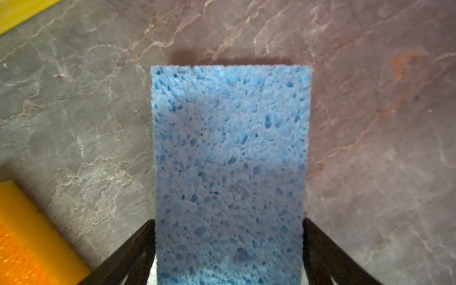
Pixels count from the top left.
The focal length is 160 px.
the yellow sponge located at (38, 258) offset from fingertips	Left 103 mm, down 6 mm, back 12 mm.
